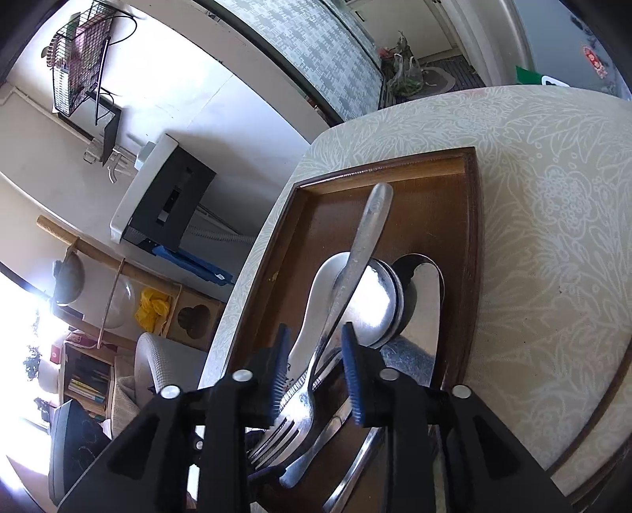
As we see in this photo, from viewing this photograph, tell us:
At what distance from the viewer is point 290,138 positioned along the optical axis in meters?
0.578

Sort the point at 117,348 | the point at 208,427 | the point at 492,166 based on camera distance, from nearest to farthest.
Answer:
the point at 208,427
the point at 492,166
the point at 117,348

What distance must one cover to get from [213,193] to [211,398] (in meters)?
1.035

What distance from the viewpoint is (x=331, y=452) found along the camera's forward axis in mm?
121

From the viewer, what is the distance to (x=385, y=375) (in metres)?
0.078

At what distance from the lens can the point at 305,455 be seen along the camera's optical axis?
0.413 ft

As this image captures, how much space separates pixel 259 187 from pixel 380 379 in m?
0.861

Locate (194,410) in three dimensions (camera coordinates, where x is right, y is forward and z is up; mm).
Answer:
(-40, 63, -48)

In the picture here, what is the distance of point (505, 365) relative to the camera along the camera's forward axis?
92 mm

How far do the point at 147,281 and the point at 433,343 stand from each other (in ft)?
3.803

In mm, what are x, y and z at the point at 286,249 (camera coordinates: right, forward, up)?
(-27, 231, 17)

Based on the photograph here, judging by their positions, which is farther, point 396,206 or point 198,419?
point 396,206

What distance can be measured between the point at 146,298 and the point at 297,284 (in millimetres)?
1106

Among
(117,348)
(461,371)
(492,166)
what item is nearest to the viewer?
(461,371)

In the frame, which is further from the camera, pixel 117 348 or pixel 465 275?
pixel 117 348

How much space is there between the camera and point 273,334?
0.201m

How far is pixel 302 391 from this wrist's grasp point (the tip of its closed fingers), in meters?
0.047

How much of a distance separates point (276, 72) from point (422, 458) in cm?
74.0

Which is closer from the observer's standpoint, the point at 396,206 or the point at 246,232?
the point at 396,206

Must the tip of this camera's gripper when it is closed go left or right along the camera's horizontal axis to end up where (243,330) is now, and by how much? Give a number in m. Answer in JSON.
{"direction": "left", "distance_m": 0.064}

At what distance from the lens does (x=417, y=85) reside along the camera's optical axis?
1.098 meters

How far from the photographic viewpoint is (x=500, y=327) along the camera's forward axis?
0.102 meters

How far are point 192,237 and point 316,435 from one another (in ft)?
3.353

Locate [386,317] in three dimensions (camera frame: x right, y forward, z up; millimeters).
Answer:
(36, 118, -26)

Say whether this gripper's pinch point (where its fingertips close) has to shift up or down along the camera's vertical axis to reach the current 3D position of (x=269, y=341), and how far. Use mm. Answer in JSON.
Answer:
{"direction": "down", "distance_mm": 28}

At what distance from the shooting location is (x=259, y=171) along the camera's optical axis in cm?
74.6

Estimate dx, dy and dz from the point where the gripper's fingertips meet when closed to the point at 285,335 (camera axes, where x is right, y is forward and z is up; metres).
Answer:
(-0.015, -0.021, 0.005)
